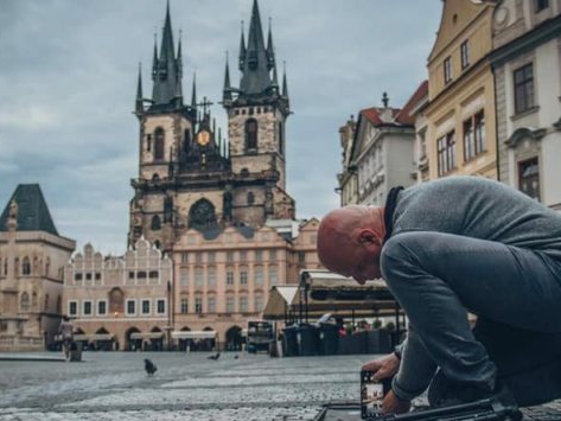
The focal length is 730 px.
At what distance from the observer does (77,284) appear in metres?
74.2

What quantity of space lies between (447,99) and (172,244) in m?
56.2

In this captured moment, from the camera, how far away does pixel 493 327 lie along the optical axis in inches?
114

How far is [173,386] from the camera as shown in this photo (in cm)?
755

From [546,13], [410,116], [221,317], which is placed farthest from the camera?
[221,317]

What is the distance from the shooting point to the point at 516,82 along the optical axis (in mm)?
22115

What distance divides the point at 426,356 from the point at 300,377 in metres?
5.70

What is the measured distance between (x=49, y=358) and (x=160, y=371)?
15896mm

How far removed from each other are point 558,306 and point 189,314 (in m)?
69.4

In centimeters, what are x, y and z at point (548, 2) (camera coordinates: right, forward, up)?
(745, 2084, 575)

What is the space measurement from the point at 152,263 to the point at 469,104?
52671 mm

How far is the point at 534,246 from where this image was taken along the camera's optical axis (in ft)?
8.87

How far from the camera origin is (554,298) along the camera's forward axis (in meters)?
2.61

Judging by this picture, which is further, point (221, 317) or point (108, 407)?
point (221, 317)

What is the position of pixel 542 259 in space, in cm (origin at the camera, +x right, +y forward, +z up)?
(94, 265, -18)

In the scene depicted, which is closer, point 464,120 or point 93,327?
point 464,120

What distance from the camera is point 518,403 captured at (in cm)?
289

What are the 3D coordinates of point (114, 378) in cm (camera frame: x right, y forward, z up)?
(-223, 970, -226)

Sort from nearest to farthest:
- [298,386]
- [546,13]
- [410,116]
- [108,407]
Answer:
[108,407] → [298,386] → [546,13] → [410,116]

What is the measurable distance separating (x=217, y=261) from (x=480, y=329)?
225ft

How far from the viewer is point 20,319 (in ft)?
239

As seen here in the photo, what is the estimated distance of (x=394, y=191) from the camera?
2.95 m

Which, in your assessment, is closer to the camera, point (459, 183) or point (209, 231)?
point (459, 183)
